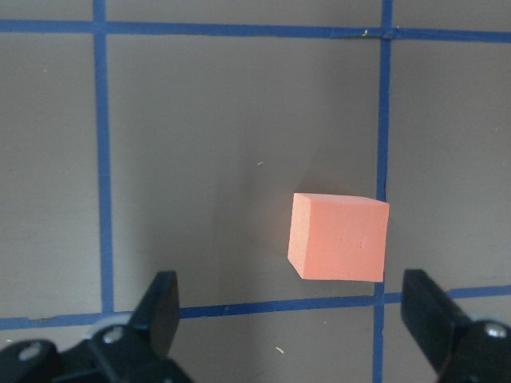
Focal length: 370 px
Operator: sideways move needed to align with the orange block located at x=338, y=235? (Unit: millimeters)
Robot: right by 41 millimeters
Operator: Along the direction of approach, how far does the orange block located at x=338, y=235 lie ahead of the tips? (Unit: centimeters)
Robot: 11.3 centimeters
